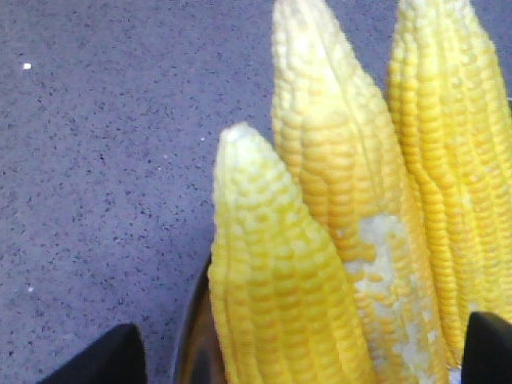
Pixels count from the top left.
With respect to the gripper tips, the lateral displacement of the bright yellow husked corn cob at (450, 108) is 5.1 centimetres to the right.
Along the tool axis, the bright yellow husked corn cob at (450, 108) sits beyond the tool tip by 7.4 centimetres.
